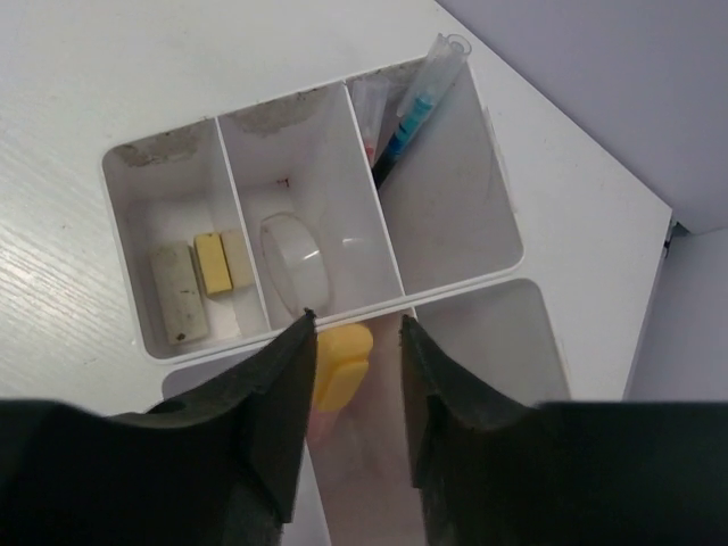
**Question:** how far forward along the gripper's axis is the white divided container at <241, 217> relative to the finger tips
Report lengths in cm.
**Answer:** 5.0

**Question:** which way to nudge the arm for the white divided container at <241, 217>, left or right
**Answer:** left

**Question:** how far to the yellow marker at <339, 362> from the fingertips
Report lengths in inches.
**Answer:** 1.3

